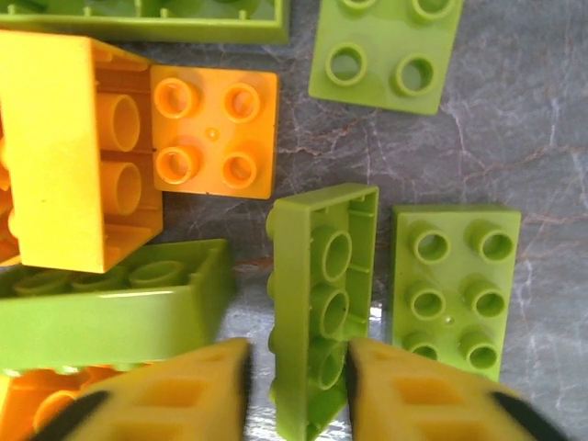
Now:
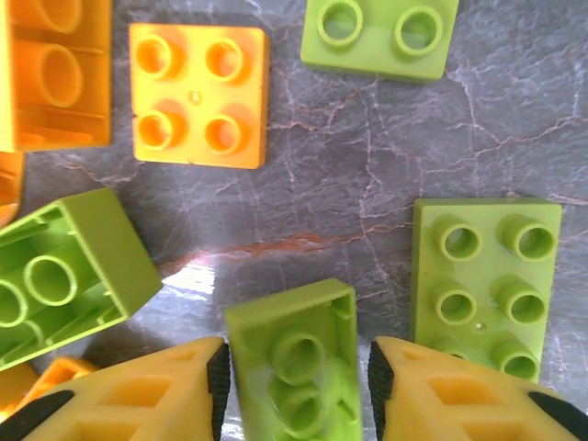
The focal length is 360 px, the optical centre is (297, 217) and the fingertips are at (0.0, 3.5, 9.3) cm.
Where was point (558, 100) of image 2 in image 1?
[537, 131]
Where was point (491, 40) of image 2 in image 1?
[480, 77]
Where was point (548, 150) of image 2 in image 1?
[528, 175]
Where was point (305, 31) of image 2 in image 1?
[313, 70]
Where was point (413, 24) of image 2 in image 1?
[412, 66]
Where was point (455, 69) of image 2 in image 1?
[447, 102]
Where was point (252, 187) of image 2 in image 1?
[259, 207]
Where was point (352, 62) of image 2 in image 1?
[355, 99]
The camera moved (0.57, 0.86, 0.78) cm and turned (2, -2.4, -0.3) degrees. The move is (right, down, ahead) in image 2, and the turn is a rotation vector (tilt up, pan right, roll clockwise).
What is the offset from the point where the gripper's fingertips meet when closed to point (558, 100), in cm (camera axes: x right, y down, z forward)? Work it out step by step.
Same point in image 1: (537, 131)
Lens distortion: small
Corrected for the turn = (537, 131) rotated by (-2, 2.4, 0.3) degrees = (558, 143)
Disparity in y = 143 - 100 = 43 px
Pixels from centre = 143 - 217 = -74 px
Depth = (focal length × move down - pixels from centre × move ahead) / disparity = (360 × 0.86 - (-74) × 0.78) / 43 = (309.6 - (-57.72)) / 43 = 367.32 / 43 = 8.5 cm
Right of the camera = (x - centre x) × depth / focal length = (558 - 297) × 8.5 / 360 = 6.2 cm
Down from the camera = (y - centre y) × depth / focal length = (100 - 217) × 8.5 / 360 = -2.8 cm
Offset = (right, down, depth) - fingertips = (6.2, -2.8, 8.5) - (0.0, 3.5, 9.3) = (6.2, -6.3, -0.8) cm
Would the fingertips close on that exact spot? no
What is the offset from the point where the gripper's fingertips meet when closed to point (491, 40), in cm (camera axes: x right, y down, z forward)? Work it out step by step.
Same point in image 1: (480, 77)
Lens distortion: small
Corrected for the turn = (480, 77) rotated by (-2, 2.4, 0.3) degrees = (498, 89)
Disparity in y = 89 - 40 = 49 px
Pixels from centre = 89 - 217 = -128 px
Depth = (focal length × move down - pixels from centre × move ahead) / disparity = (360 × 0.86 - (-128) × 0.78) / 49 = (309.6 - (-99.84)) / 49 = 409.44 / 49 = 8.4 cm
Right of the camera = (x - centre x) × depth / focal length = (491 - 297) × 8.4 / 360 = 4.5 cm
Down from the camera = (y - centre y) × depth / focal length = (40 - 217) × 8.4 / 360 = -4.1 cm
Offset = (right, down, depth) - fingertips = (4.5, -4.1, 8.4) - (0.0, 3.5, 9.3) = (4.5, -7.6, -0.9) cm
Would the fingertips close on that exact spot? no
